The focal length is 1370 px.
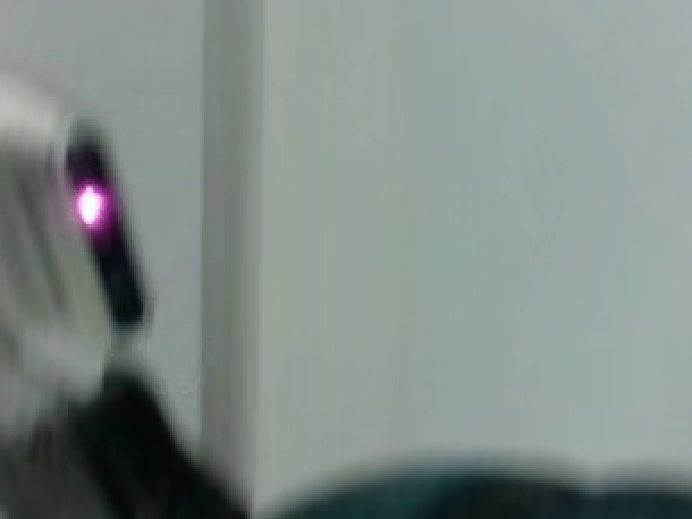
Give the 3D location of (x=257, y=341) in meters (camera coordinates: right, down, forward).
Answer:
(-0.087, 0.080, 1.341)

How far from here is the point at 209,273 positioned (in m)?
1.471

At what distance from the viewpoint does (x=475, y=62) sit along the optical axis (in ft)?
2.838

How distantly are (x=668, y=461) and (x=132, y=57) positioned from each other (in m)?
0.913

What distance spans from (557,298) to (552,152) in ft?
0.270

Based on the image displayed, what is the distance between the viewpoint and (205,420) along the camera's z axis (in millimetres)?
1480

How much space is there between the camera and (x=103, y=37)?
1416 millimetres

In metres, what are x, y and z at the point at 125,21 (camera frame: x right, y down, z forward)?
(-0.224, -0.243, 1.419)

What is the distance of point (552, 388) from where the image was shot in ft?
2.472

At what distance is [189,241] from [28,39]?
26.0cm

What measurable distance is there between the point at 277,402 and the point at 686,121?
2.303 ft

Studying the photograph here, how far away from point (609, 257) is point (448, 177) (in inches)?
8.27

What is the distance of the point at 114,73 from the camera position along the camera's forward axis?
56.04 inches

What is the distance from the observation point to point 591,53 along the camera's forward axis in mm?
733

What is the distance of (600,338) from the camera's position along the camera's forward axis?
0.710 metres

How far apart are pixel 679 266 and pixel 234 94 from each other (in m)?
0.857

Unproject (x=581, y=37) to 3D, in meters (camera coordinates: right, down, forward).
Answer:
(0.127, -0.119, 0.740)

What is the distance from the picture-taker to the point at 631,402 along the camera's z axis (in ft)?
2.215
